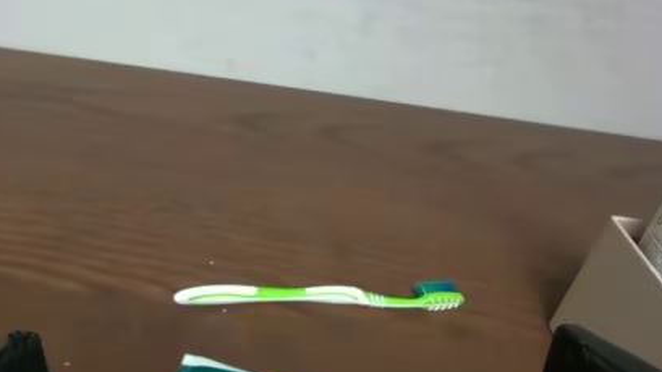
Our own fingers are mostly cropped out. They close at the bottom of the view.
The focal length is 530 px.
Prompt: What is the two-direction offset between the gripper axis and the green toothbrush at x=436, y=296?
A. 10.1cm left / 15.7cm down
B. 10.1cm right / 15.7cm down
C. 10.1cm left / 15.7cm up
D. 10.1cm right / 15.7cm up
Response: B

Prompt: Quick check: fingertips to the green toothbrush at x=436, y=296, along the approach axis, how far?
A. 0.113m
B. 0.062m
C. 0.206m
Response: C

